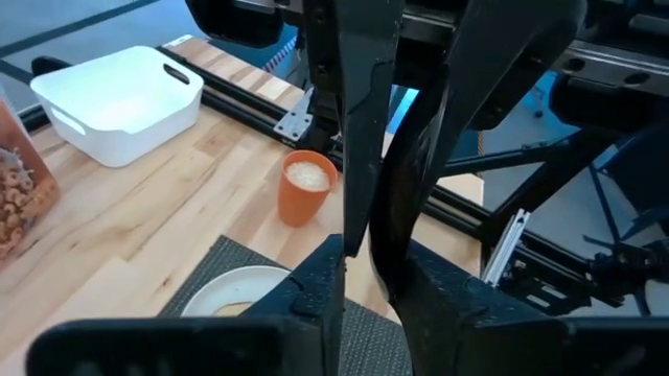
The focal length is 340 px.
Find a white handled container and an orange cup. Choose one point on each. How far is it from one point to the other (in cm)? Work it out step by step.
White handled container: pixel (120, 88), depth ≈ 51.6 cm
Orange cup: pixel (308, 188), depth ≈ 47.1 cm
Difference across the image ≈ 33.2 cm
Depth difference = 51.6 - 47.1 = 4.5 cm
Distance = √(difference across the image² + depth difference²) = √(33.2² + 4.5²) = 33.5 cm
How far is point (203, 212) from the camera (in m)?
0.49
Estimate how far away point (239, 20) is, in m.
0.14
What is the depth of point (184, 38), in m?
0.76
